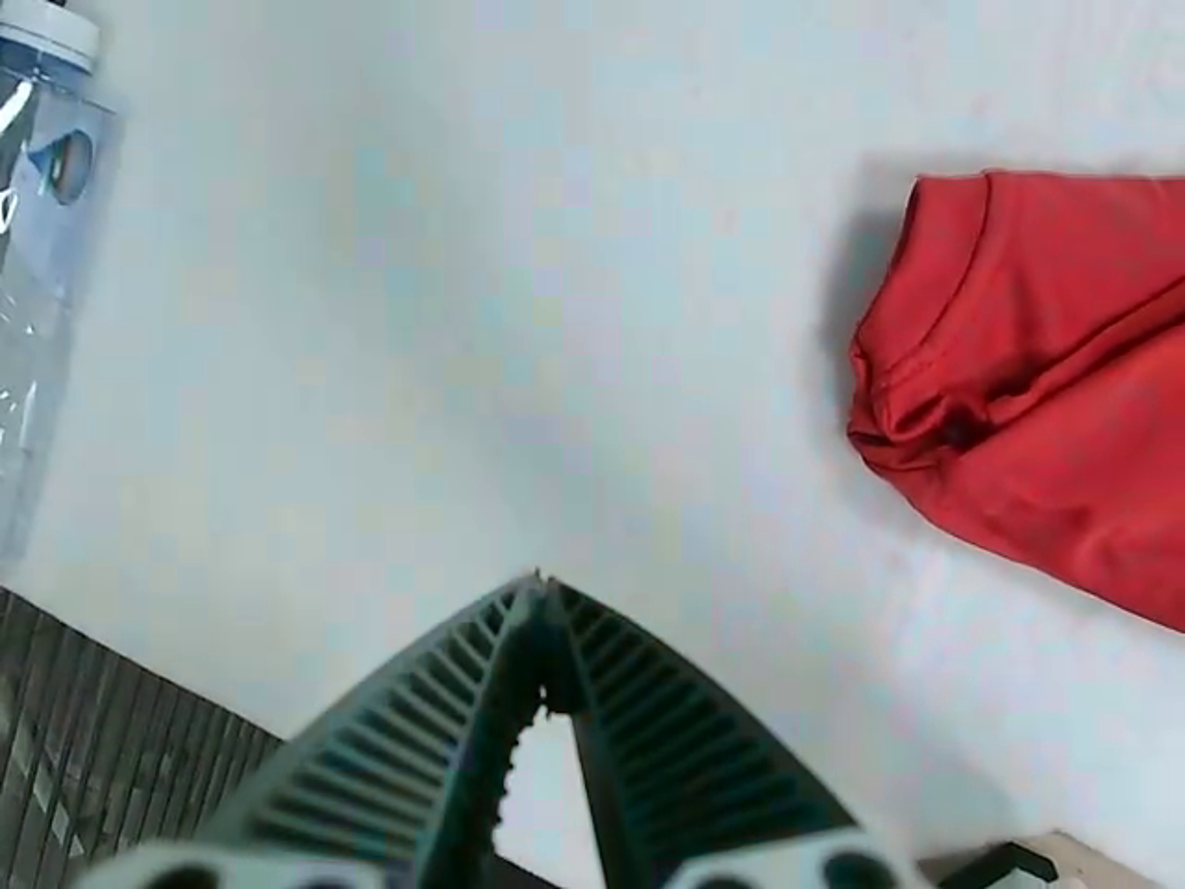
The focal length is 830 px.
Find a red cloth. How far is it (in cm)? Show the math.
Position in the image: (1019, 347)
Endpoints: (1016, 173), (1016, 560)
Span in pixels = 560 - 173 = 387 px
Real span ≈ 11.0 cm
Distance = focal length × real span / span in pixels = 830 × 11.0 / 387 = 23.6 cm
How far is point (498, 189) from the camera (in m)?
0.303
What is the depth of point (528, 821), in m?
0.305
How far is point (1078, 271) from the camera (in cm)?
23.3
